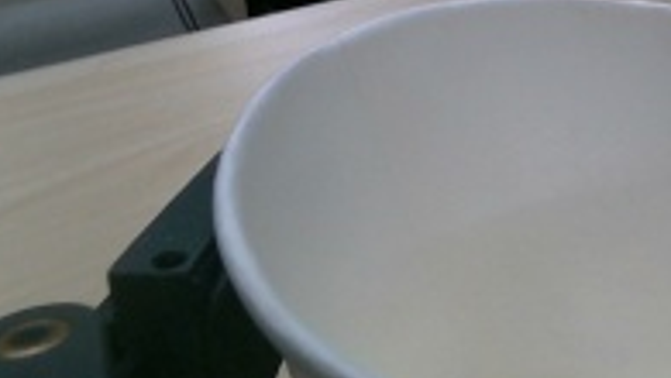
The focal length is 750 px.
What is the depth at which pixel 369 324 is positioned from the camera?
0.323 feet

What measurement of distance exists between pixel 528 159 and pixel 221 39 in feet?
1.101

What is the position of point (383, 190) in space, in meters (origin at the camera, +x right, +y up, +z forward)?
(0.006, 0.000, 0.093)

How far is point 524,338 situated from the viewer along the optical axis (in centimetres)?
11.6

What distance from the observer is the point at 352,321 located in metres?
0.095

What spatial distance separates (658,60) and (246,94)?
0.295 m

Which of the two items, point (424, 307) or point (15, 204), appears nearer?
point (424, 307)

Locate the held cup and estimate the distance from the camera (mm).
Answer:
[593,238], 100 mm

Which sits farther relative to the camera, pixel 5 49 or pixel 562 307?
pixel 5 49

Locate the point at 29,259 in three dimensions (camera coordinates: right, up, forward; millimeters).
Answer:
(-107, -24, 295)

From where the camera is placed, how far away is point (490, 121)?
9.5 cm

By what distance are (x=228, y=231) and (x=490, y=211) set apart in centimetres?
4.5

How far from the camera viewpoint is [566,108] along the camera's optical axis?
0.093 meters

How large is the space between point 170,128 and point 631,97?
284mm

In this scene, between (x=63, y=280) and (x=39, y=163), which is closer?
(x=63, y=280)

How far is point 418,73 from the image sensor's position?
0.293 feet

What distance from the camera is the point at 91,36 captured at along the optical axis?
1359 mm

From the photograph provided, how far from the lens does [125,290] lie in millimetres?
72
